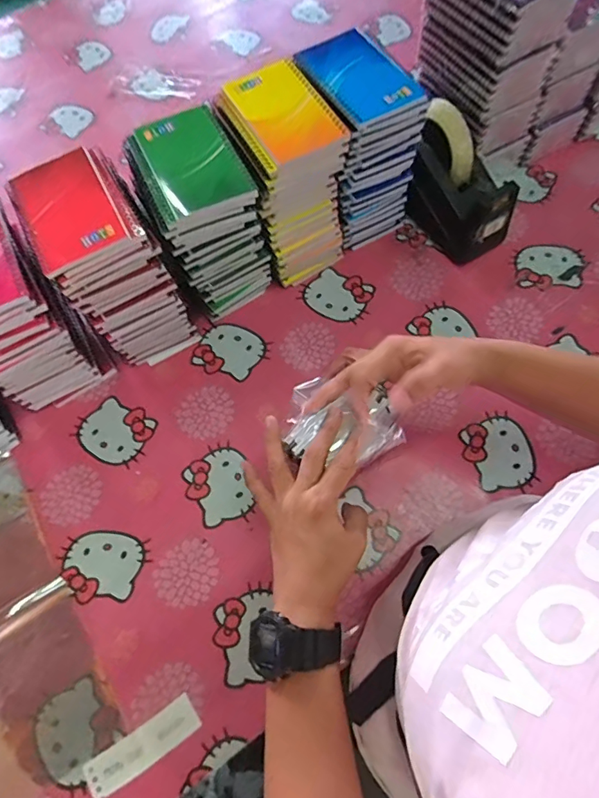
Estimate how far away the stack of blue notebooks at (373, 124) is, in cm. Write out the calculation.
Opposite edges: (344, 32), (397, 226)
Real span ≈ 24.4 cm
Span in pixels = √((397 − 344)² + (226 − 32)²) = 201 px
Focal length ≈ 470 px
Distance = focal length × real span ÷ span in pixels = 470 × 24.4 ÷ 201 = 57.1 cm
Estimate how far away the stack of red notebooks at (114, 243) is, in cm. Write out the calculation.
Opposite edges: (51, 160), (153, 364)
Real span ≈ 25.3 cm
Span in pixels = √((153 − 51)² + (364 − 160)²) = 228 px
Distance = focal length × real span ÷ span in pixels = 470 × 25.3 ÷ 228 = 52.2 cm
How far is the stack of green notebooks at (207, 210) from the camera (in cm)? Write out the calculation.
Opposite edges: (162, 119), (251, 301)
Real span ≈ 23.2 cm
Span in pixels = √((251 − 162)² + (301 − 119)²) = 203 px
Distance = focal length × real span ÷ span in pixels = 470 × 23.2 ÷ 203 = 53.7 cm
